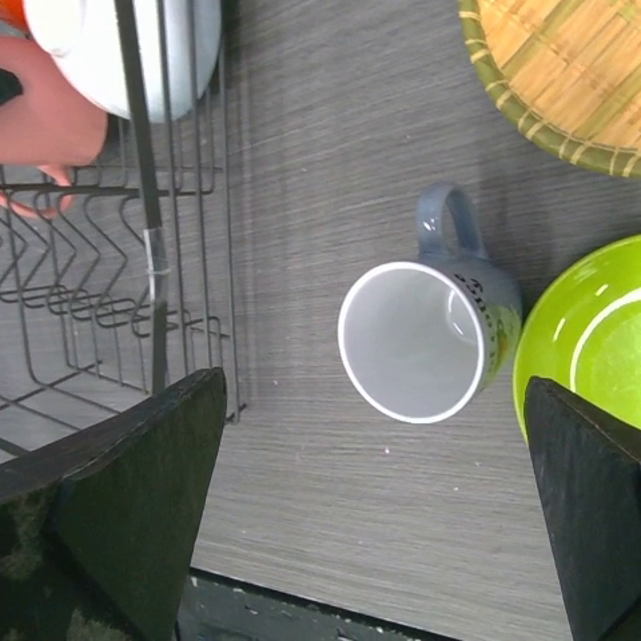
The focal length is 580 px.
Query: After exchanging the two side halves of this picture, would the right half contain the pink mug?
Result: yes
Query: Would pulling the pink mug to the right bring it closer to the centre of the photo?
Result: yes
